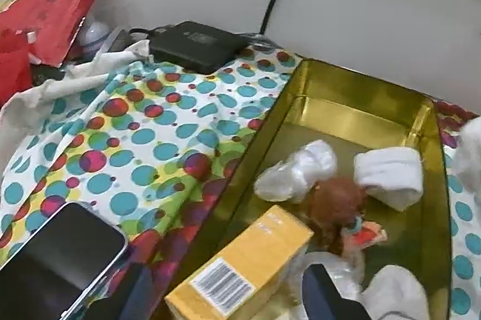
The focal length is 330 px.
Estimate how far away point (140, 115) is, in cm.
33.0
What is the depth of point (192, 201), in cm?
25.5
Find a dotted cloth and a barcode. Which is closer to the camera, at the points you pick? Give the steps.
Dotted cloth: at (145, 143), depth ≈ 30.5 cm
Barcode: at (240, 277), depth ≈ 15.6 cm
Comparison: 15.6 < 30.5
Answer: barcode
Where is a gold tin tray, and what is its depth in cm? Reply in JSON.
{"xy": [366, 108], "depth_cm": 33.2}
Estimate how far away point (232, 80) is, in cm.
37.9
